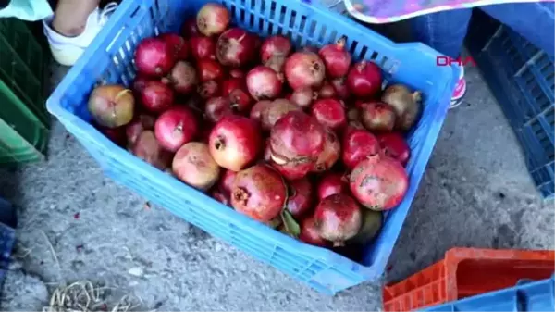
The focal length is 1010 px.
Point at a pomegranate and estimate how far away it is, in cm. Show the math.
Position in the image: (379, 182)
Opposite edges: (350, 181), (408, 183)
Size in pixels = √((408 − 350)² + (183 − 181)²) = 58 px
True size ≈ 8.5 cm
Depth = focal length × true size ÷ size in pixels = 1010 × 8.5 ÷ 58 = 148.0 cm
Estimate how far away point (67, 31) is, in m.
1.747
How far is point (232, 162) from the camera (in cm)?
149.2
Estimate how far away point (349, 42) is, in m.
1.661
